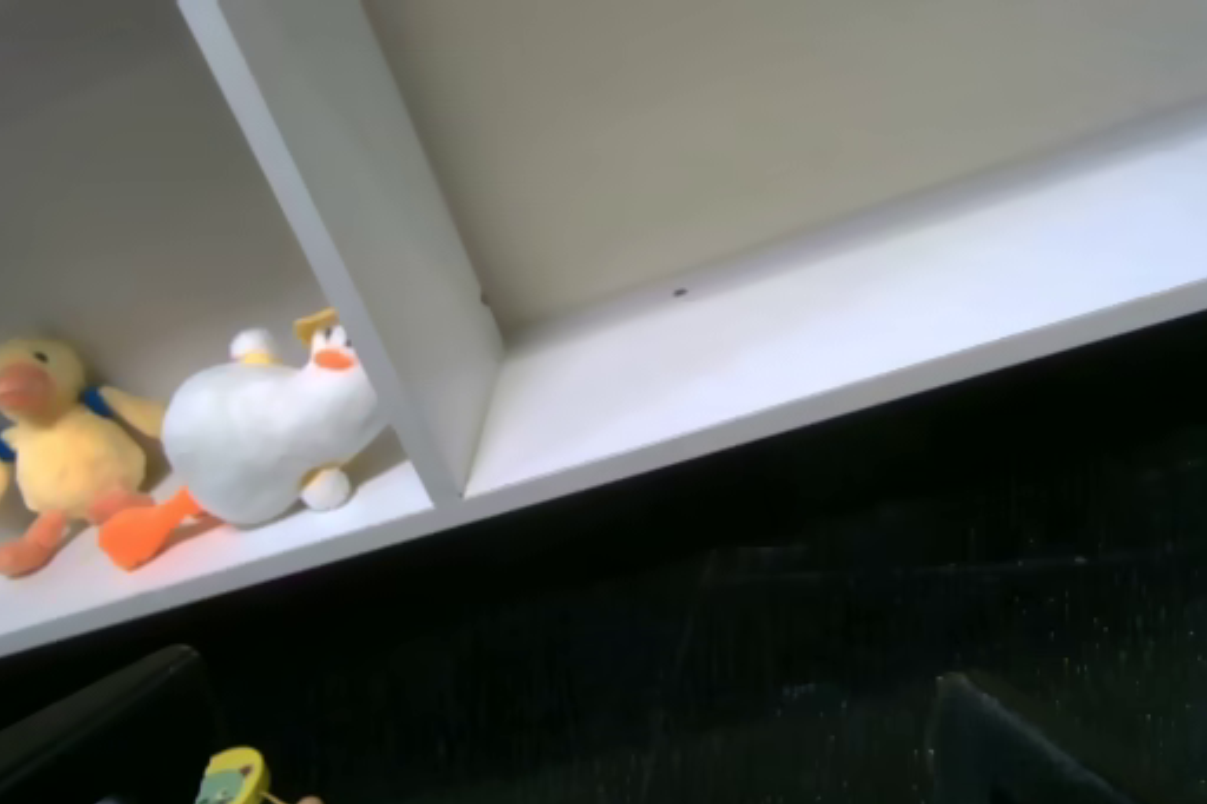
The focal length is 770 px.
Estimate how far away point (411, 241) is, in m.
0.357
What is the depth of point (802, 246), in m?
0.443
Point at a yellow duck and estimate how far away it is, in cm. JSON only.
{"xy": [74, 458], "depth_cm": 42.4}
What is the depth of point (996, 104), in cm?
43.5
